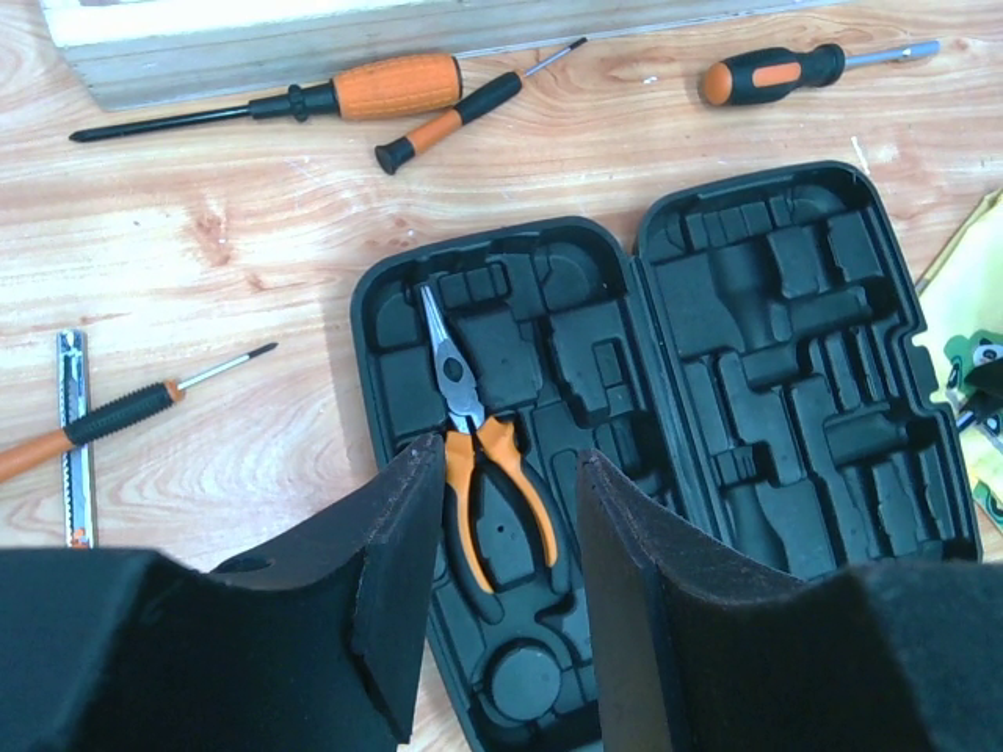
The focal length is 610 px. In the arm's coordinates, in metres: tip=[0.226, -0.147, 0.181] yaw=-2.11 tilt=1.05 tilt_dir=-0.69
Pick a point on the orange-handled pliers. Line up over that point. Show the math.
Orange-handled pliers: pixel (455, 376)
Going straight down, the gripper lands at: (428, 467)
Error right in the picture: about 0.009 m
Error up in the picture: about 0.044 m
Picture right, in the arm's axes = (cos(yaw), sin(yaw)) = (cos(-2.11), sin(-2.11)) = (-0.513, -0.858)
Picture up, in the arm's axes = (-sin(yaw), cos(yaw)) = (0.858, -0.513)
Move = error right * picture right + error up * picture up = 0.009 * (-0.513, -0.858) + 0.044 * (0.858, -0.513) = (0.033, -0.030) m
New position = tip + move = (0.226, -0.147) + (0.033, -0.030) = (0.259, -0.177) m
Distance to move = sqrt(0.033^2 + (-0.030)^2) = 0.045 m
Lined up to begin with (within 0.02 m)? 0.045 >= 0.02, so no
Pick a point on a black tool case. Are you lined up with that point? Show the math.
Black tool case: pixel (740, 364)
Going straight down, the gripper lands at: (428, 467)
Error right in the picture: about 0.167 m
Error up in the picture: about 0.059 m
Picture right, in the arm's axes = (cos(yaw), sin(yaw)) = (cos(-2.11), sin(-2.11)) = (-0.513, -0.858)
Picture up, in the arm's axes = (-sin(yaw), cos(yaw)) = (0.858, -0.513)
Move = error right * picture right + error up * picture up = 0.167 * (-0.513, -0.858) + 0.059 * (0.858, -0.513) = (-0.035, -0.174) m
New position = tip + move = (0.226, -0.147) + (-0.035, -0.174) = (0.191, -0.321) m
Distance to move = sqrt((-0.035)^2 + (-0.174)^2) = 0.177 m
Lined up (within 0.02 m)? 0.177 >= 0.02, so no
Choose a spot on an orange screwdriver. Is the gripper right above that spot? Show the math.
Orange screwdriver: pixel (412, 85)
Going straight down, the gripper lands at: (428, 467)
Error right in the picture: about -0.019 m
Error up in the picture: about 0.188 m
Picture right, in the arm's axes = (cos(yaw), sin(yaw)) = (cos(-2.11), sin(-2.11)) = (-0.513, -0.858)
Picture up, in the arm's axes = (-sin(yaw), cos(yaw)) = (0.858, -0.513)
Move = error right * picture right + error up * picture up = -0.019 * (-0.513, -0.858) + 0.188 * (0.858, -0.513) = (0.171, -0.080) m
New position = tip + move = (0.226, -0.147) + (0.171, -0.080) = (0.397, -0.227) m
Distance to move = sqrt(0.171^2 + (-0.080)^2) = 0.189 m
Lined up (within 0.02 m)? 0.189 >= 0.02, so no
